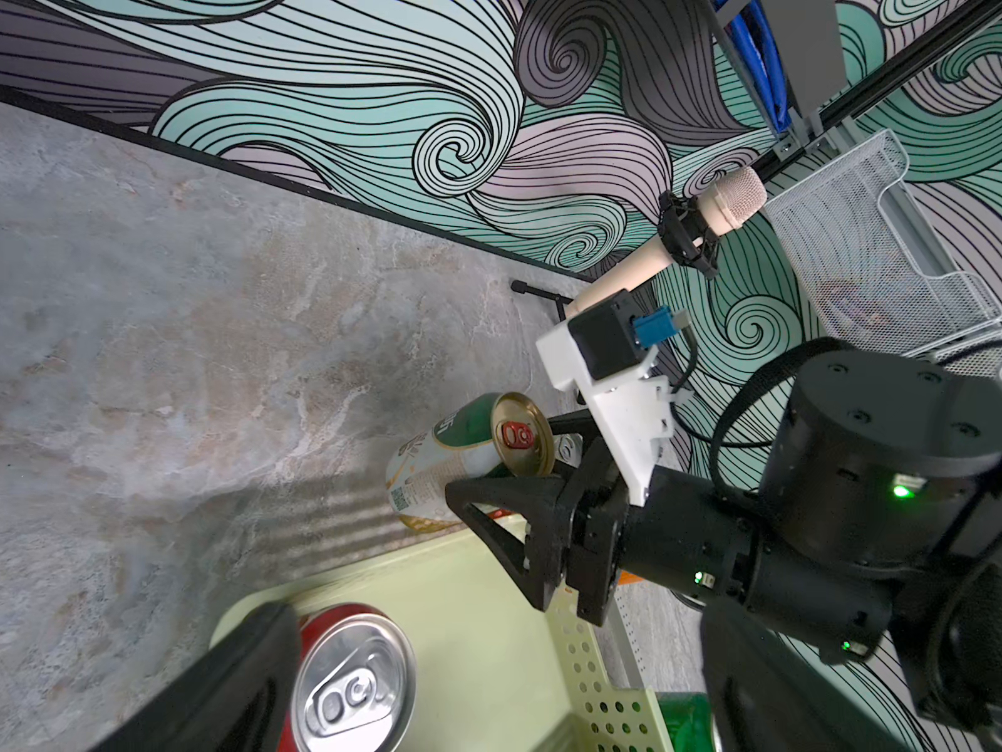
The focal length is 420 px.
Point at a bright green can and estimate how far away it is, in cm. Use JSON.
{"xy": [495, 437], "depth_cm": 25.3}
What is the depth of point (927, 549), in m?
0.163
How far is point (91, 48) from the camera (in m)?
0.300
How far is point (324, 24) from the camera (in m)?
0.341
